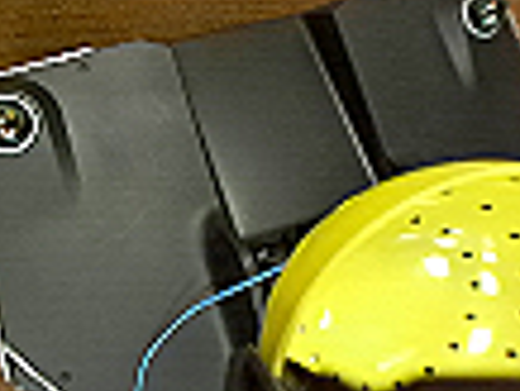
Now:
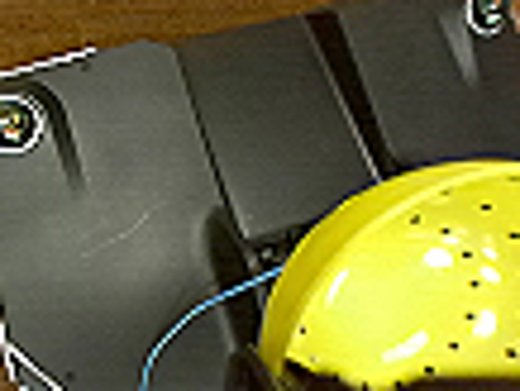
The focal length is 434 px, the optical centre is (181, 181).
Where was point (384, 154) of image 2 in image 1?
[379, 154]
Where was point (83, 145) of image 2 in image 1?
[78, 144]
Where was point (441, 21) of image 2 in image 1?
[437, 22]
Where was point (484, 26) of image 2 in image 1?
[479, 27]
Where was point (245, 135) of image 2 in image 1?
[241, 135]
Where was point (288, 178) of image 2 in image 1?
[284, 178]
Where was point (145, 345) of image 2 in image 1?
[140, 345]
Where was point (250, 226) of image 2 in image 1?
[245, 226]
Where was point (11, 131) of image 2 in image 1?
[7, 130]
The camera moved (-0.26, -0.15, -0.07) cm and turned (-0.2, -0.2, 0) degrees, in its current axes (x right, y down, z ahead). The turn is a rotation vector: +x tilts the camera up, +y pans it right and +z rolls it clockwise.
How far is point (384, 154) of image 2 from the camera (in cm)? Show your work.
Match in image 1: (379, 154)
Lens distortion: small
Corrected for the turn = (379, 154) rotated by (0.2, 0.2, 0) degrees = (381, 152)
Shift in x = 381 - 384 = -3 px, too small to triangulate
Depth by eye: about 47.6 cm
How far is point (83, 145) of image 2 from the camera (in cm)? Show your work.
Match in image 1: (78, 144)
Lens distortion: small
Corrected for the turn = (78, 144) rotated by (0.2, 0.2, 0) degrees = (80, 143)
Shift in x = 80 - 83 = -3 px, too small to triangulate
Depth by eye: about 42.2 cm
